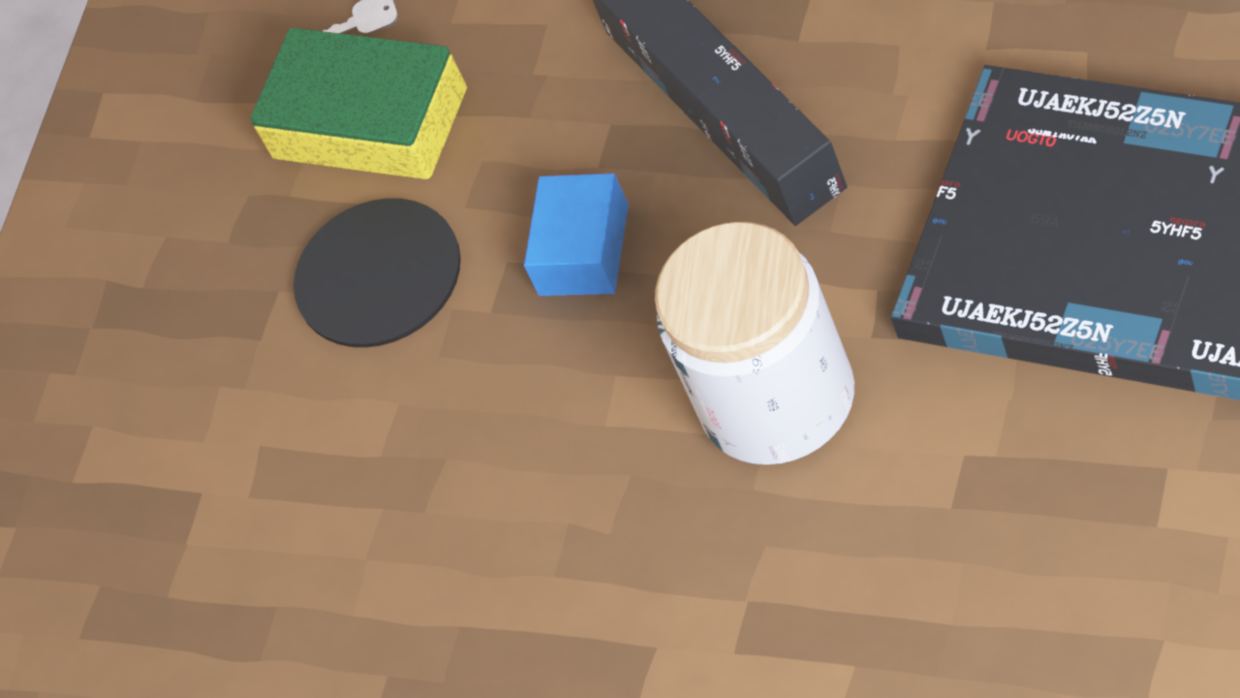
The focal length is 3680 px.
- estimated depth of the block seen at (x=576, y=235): 7 ft
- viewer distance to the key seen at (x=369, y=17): 7 ft
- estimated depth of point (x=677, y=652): 6 ft
